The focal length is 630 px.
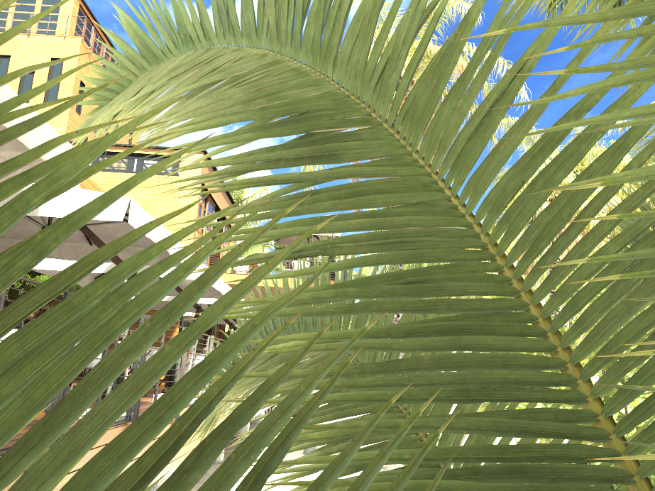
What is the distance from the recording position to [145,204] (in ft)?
63.4

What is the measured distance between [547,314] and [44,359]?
0.48 metres

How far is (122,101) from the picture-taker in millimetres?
1633

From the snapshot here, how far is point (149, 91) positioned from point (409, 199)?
0.82 meters

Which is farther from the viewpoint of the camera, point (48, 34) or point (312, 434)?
point (48, 34)

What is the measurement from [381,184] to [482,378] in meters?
0.30

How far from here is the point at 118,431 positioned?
548 cm

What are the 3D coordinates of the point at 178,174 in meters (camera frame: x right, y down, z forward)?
(-4.70, -2.23, 19.72)

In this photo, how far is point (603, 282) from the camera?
0.65 metres

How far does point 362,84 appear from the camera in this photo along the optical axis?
3.16 feet

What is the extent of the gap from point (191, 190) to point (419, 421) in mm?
19455

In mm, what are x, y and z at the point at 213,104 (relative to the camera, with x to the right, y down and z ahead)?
(-197, -245, 1084)

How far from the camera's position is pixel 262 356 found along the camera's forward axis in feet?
5.98

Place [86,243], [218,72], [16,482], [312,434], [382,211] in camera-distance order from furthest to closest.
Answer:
[86,243]
[218,72]
[382,211]
[312,434]
[16,482]

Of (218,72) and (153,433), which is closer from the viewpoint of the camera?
(153,433)

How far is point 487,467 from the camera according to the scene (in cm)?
53

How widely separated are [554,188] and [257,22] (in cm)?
95

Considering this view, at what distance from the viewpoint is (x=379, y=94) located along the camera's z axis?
0.92m

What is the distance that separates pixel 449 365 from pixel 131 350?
325 mm

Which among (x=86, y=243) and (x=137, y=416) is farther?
(x=86, y=243)

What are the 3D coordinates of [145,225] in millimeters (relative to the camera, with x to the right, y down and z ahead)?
(-155, -17, 532)

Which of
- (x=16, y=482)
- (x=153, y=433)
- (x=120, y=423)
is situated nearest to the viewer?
(x=16, y=482)

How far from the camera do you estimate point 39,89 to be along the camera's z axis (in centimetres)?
56
